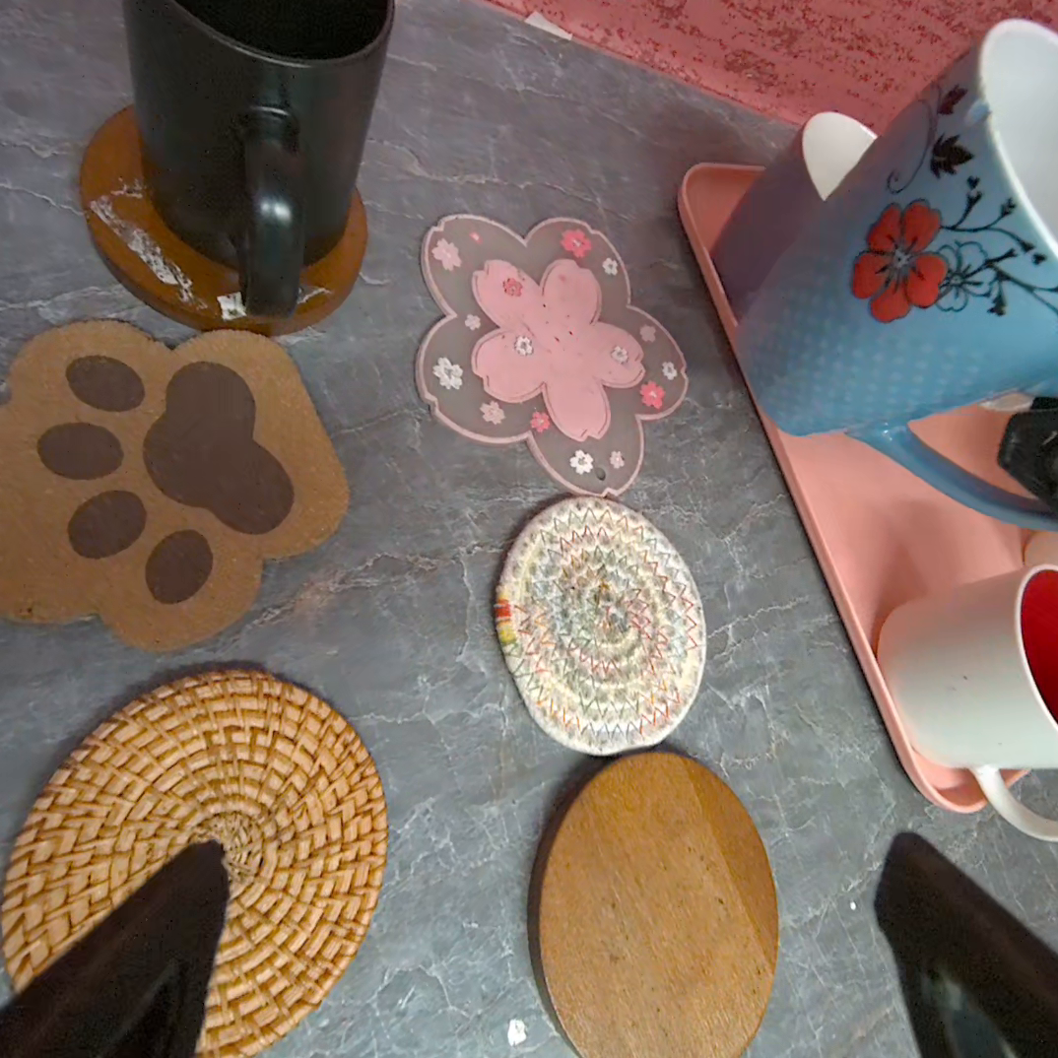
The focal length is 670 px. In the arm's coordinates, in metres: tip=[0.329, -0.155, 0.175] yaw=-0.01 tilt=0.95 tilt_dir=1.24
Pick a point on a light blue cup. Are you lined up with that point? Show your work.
Light blue cup: pixel (996, 256)
Going straight down, the gripper lands at: (352, 842)
Offset right in the picture ≈ 0.097 m
Offset up in the picture ≈ 0.115 m
Picture right, in the arm's axes = (cos(yaw), sin(yaw)) = (cos(-0.01), sin(-0.01)) = (1.000, -0.010)
Picture up, in the arm's axes = (-sin(yaw), cos(yaw)) = (0.010, 1.000)
Move = offset right × picture right + offset up × picture up = 0.097 × (1.000, -0.010) + 0.115 × (0.010, 1.000) = (0.098, 0.114) m
Target = tip + move = (0.329, -0.155) + (0.098, 0.114) = (0.427, -0.041) m
Length of the move = √(0.098² + 0.114²) = 0.150 m
Lined up (within 0.02 m)? 0.150 ≥ 0.02, so no
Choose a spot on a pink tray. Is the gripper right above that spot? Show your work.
Pink tray: pixel (904, 543)
Going straight down, the gripper lands at: (352, 842)
Offset right in the picture ≈ 0.309 m
Offset up in the picture ≈ 0.146 m
Picture right, in the arm's axes = (cos(yaw), sin(yaw)) = (cos(-0.01), sin(-0.01)) = (1.000, -0.010)
Picture up, in the arm's axes = (-sin(yaw), cos(yaw)) = (0.010, 1.000)
Move = offset right × picture right + offset up × picture up = 0.309 × (1.000, -0.010) + 0.146 × (0.010, 1.000) = (0.310, 0.143) m
Target = tip + move = (0.329, -0.155) + (0.310, 0.143) = (0.639, -0.012) m
Length of the move = √(0.310² + 0.143²) = 0.341 m
Lined up (within 0.02 m)? 0.341 ≥ 0.02, so no
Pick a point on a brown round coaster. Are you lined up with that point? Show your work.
Brown round coaster: pixel (654, 916)
Going straight down, the gripper lands at: (352, 842)
Offset right in the picture ≈ 0.115 m
Offset up in the picture ≈ -0.027 m
Picture right, in the arm's axes = (cos(yaw), sin(yaw)) = (cos(-0.01), sin(-0.01)) = (1.000, -0.010)
Picture up, in the arm's axes = (-sin(yaw), cos(yaw)) = (0.010, 1.000)
Move = offset right × picture right + offset up × picture up = 0.115 × (1.000, -0.010) + (-0.027) × (0.010, 1.000) = (0.115, -0.028) m
Target = tip + move = (0.329, -0.155) + (0.115, -0.028) = (0.444, -0.183) m
Length of the move = √(0.115² + (-0.028)²) = 0.118 m
Lined up (within 0.02 m)? 0.118 ≥ 0.02, so no
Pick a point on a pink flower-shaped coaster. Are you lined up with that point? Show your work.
Pink flower-shaped coaster: pixel (543, 363)
Going straight down, the gripper lands at: (352, 842)
Offset right in the picture ≈ 0.069 m
Offset up in the picture ≈ 0.200 m
Picture right, in the arm's axes = (cos(yaw), sin(yaw)) = (cos(-0.01), sin(-0.01)) = (1.000, -0.010)
Picture up, in the arm's axes = (-sin(yaw), cos(yaw)) = (0.010, 1.000)
Move = offset right × picture right + offset up × picture up = 0.069 × (1.000, -0.010) + 0.200 × (0.010, 1.000) = (0.071, 0.199) m
Target = tip + move = (0.329, -0.155) + (0.071, 0.199) = (0.400, 0.044) m
Length of the move = √(0.071² + 0.199²) = 0.211 m
Lined up (within 0.02 m)? 0.211 ≥ 0.02, so no
